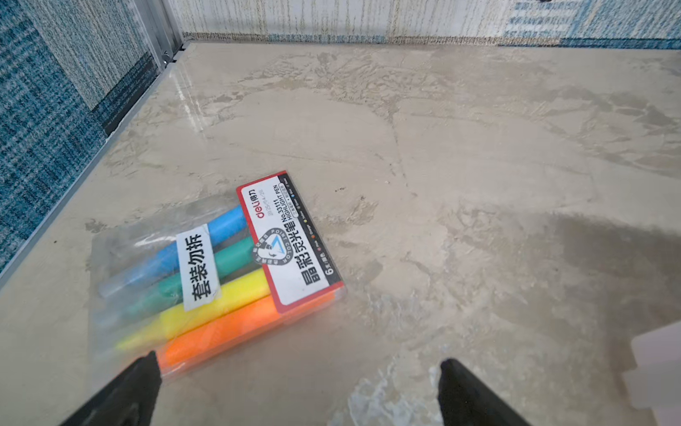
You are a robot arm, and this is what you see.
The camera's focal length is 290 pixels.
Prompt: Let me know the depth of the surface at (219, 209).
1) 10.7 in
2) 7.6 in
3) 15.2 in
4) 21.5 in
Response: 2)

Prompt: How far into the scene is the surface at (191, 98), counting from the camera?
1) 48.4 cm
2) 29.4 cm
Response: 2)

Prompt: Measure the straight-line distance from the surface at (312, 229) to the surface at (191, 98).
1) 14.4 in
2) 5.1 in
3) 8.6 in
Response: 3)

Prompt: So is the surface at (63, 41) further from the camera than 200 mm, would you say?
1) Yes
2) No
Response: 1)

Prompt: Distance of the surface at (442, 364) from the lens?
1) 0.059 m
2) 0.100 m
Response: 2)

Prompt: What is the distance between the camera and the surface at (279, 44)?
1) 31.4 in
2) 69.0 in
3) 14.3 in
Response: 3)

